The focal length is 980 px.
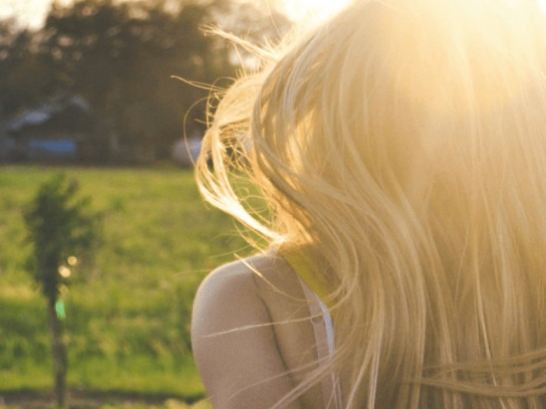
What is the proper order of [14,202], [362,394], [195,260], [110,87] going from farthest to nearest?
[110,87]
[14,202]
[195,260]
[362,394]

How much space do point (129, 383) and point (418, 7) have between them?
9.54 m

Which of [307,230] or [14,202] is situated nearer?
[307,230]

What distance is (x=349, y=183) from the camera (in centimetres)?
148

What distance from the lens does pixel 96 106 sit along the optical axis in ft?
229

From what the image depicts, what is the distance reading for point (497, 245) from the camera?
1465mm

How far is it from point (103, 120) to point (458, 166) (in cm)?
6942

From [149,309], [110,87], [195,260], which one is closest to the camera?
[149,309]

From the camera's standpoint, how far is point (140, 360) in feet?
38.4

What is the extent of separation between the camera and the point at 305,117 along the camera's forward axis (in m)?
1.55

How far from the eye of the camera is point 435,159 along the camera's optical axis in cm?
149

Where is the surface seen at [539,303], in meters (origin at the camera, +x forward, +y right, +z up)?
(1.51, 0.42, -0.15)

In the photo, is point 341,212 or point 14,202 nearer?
point 341,212

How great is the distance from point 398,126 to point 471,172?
0.13m

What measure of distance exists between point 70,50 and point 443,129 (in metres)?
70.7

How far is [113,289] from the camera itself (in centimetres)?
1559

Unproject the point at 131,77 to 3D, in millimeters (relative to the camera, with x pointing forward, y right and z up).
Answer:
(68884, -9446, 8577)

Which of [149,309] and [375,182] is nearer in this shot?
[375,182]

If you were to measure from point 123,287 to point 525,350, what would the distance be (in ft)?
48.0

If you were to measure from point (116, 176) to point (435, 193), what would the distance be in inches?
1749

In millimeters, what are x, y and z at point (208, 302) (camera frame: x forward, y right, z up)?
(1446, -92, -142)

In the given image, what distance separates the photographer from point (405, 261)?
4.67 ft

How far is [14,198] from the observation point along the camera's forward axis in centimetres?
3027
